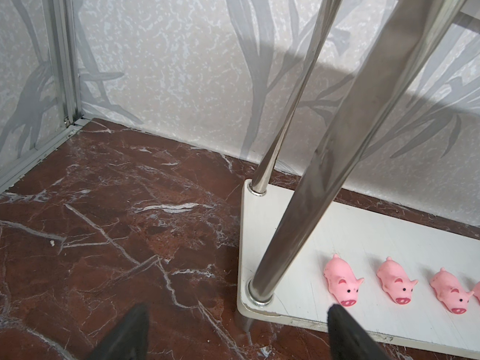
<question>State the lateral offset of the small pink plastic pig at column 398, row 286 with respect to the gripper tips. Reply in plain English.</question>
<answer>18.7 cm to the right to line up with the small pink plastic pig at column 398, row 286.</answer>
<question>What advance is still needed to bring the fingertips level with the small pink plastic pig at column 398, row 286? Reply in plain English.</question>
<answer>Around 14.3 cm forward.</answer>
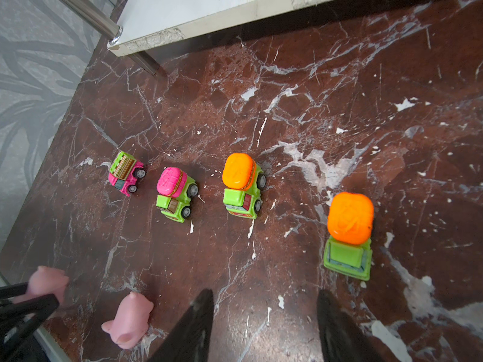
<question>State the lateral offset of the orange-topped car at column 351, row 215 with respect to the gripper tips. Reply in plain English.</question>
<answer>5.5 cm to the right to line up with the orange-topped car at column 351, row 215.</answer>
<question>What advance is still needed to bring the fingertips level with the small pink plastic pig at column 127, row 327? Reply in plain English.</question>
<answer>Around 5.5 cm forward.</answer>
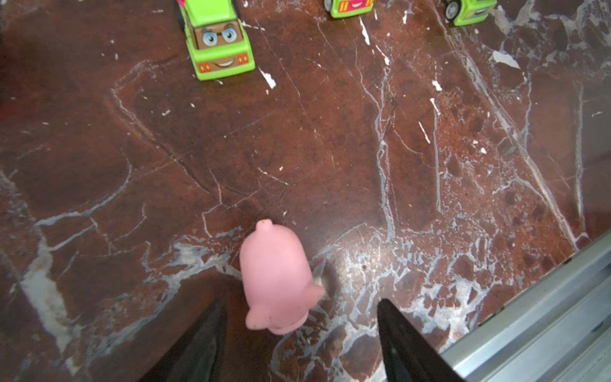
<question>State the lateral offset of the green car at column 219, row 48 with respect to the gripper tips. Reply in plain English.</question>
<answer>3.8 cm to the left to line up with the green car at column 219, row 48.</answer>
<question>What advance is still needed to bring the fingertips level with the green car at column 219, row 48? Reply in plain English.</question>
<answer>Around 5.7 cm forward.</answer>
